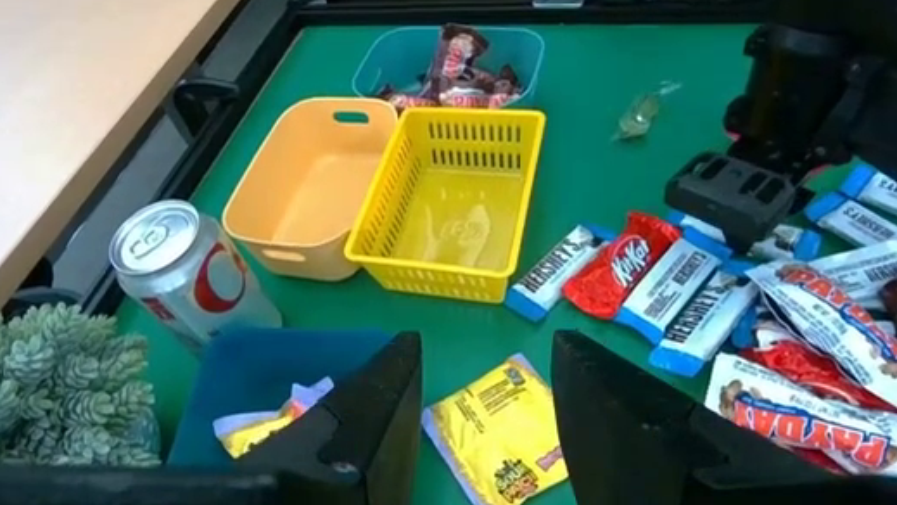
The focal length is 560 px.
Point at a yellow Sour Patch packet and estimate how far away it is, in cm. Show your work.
Pixel: (488, 426)
Endpoints: (471, 384), (540, 492)
Span in pixels = sqrt((540 - 471)^2 + (492 - 384)^2) = 128 px
Real span ≈ 7.3 cm
Depth = focal length * real span / span in pixels = 560 * 7.3 / 128 = 31.9 cm
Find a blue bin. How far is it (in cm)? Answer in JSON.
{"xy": [396, 63], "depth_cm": 52.3}
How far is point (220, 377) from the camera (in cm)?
33.7
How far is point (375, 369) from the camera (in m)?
0.086
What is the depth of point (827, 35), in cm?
25.8
